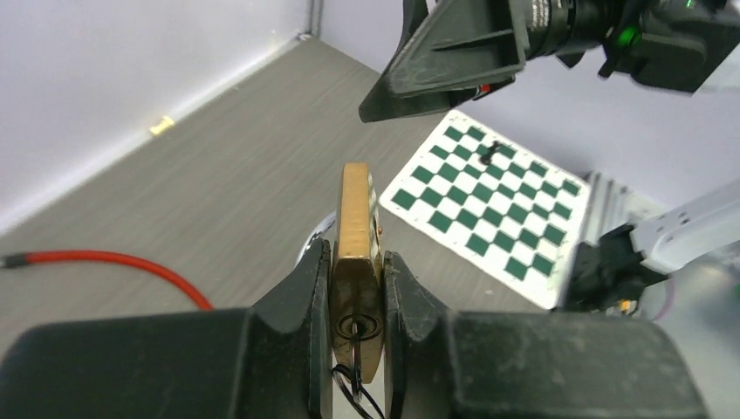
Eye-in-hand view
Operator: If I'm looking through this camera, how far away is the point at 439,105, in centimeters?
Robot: 30.1 centimeters
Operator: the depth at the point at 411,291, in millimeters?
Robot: 97 millimeters
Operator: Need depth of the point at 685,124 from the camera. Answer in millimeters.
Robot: 670 millimeters
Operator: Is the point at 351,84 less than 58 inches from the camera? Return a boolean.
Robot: true
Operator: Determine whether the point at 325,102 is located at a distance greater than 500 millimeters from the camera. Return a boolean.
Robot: true
